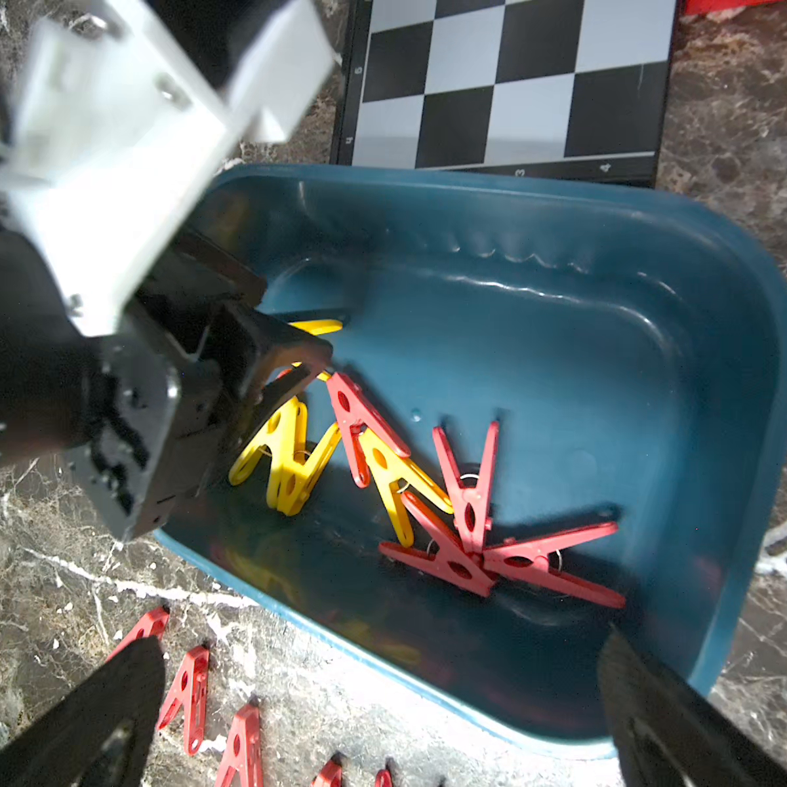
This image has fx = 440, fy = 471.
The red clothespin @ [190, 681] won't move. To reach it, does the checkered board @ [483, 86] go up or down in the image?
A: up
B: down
B: down
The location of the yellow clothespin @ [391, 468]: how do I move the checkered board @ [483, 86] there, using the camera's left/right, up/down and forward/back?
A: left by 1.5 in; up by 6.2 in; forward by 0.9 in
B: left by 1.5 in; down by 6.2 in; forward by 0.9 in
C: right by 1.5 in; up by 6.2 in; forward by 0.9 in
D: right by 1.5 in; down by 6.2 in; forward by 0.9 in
B: left by 1.5 in; down by 6.2 in; forward by 0.9 in
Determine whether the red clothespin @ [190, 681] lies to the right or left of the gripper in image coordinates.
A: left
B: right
A: left
